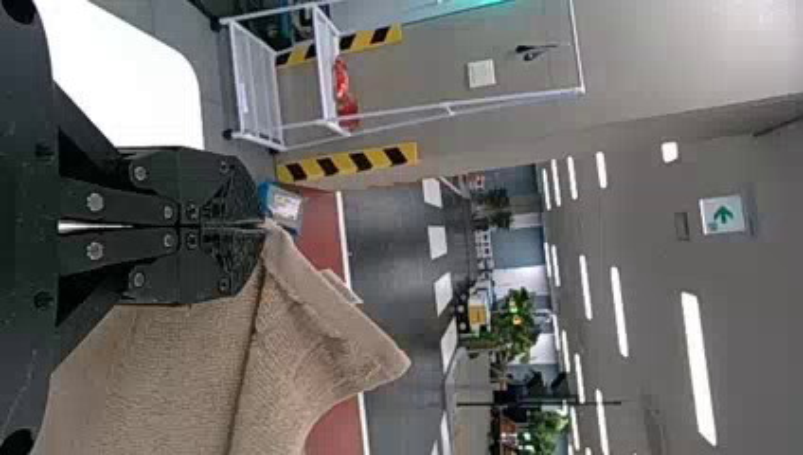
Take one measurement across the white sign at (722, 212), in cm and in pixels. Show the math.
True size ≈ 21.4 cm
Edges: (721, 198), (725, 232)
Size in pixels = √((725 − 721)² + (232 − 198)²) = 34 px
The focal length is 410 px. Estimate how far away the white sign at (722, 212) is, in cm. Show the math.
Distance from the camera = focal length × true size / size in pixels = 410 × 21.4 / 34 = 258.1 cm
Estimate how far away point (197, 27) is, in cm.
177.6
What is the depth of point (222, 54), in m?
1.923
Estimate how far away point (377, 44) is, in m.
2.127
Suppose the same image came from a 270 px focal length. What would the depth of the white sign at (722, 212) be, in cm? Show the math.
Distance from the camera = focal length × true size / size in pixels = 270 × 21.4 / 34 = 169.9 cm
